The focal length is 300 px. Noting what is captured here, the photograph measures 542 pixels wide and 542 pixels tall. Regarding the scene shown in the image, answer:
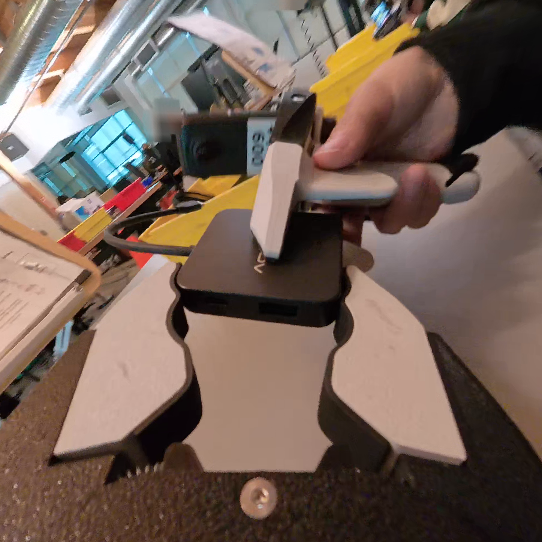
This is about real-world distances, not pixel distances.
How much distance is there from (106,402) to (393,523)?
0.060 metres

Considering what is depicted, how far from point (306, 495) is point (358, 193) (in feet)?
0.363

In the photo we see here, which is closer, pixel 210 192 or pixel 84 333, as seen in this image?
pixel 84 333

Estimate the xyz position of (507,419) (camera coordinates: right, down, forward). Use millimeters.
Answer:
(51, 32, 65)

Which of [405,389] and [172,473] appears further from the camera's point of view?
[405,389]

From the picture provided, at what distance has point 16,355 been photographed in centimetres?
35.7

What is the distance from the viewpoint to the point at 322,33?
4.597 m

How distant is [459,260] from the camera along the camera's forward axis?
0.237 metres

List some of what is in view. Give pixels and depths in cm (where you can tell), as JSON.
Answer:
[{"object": "white table", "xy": [485, 282], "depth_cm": 21.0}, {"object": "black cable", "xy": [157, 248]}, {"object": "black HDMI switch", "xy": [232, 266], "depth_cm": 11.5}]

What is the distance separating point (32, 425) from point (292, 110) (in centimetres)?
15.5

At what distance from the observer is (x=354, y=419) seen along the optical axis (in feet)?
0.213

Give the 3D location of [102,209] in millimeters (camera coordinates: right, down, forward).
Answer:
(-1123, -399, 1997)

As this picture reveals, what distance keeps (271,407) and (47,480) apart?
0.614 feet

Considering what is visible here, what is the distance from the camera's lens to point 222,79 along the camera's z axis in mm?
2520

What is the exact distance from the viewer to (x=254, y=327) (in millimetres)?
312

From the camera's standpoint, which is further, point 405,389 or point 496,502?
point 405,389

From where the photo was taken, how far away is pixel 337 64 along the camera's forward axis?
1352 millimetres

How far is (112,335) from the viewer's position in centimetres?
8.4
